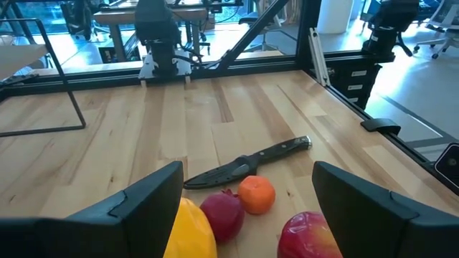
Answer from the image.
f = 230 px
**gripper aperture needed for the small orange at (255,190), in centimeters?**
Around 4.0 centimeters.

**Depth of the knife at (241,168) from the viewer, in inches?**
Around 12.0 inches.

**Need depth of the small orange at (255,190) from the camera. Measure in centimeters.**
Around 25.4 centimeters.

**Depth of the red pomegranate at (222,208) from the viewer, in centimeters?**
Around 22.6 centimeters.

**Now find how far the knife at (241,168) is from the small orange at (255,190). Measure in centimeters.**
Around 5.5 centimeters.

